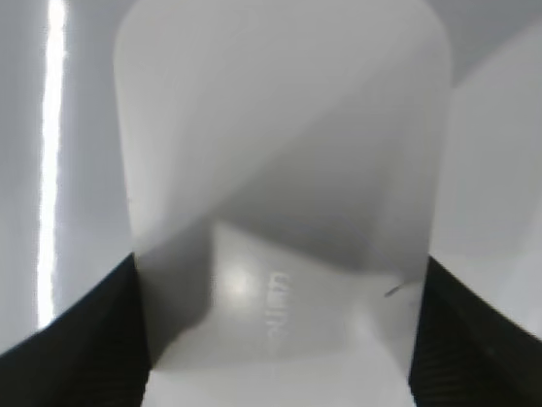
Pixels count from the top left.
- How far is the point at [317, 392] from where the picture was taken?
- 12.5 cm.
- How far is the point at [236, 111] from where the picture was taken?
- 9.2 cm.
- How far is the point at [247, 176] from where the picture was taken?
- 9.7 cm.
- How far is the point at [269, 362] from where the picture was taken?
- 12.1 cm.
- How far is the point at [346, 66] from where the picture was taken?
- 8.7 cm.
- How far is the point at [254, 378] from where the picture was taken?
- 12.4 cm.
